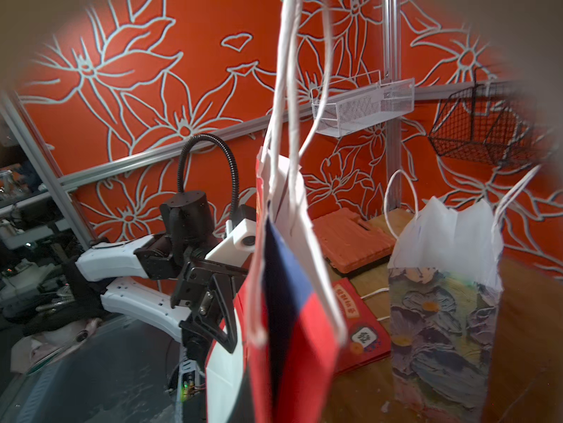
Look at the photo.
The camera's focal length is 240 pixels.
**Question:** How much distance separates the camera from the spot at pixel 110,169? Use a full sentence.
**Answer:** The distance between the lens and the spot at pixel 110,169 is 60.0 centimetres.

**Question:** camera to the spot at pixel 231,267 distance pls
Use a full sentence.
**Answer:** The z-distance from the camera to the spot at pixel 231,267 is 29.9 centimetres.

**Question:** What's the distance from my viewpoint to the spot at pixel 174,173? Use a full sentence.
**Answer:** From the lens, the spot at pixel 174,173 is about 67.3 centimetres away.

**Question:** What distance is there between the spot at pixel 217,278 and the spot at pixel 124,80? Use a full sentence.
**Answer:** Measured in 3D, the distance from the spot at pixel 217,278 to the spot at pixel 124,80 is 56.4 centimetres.

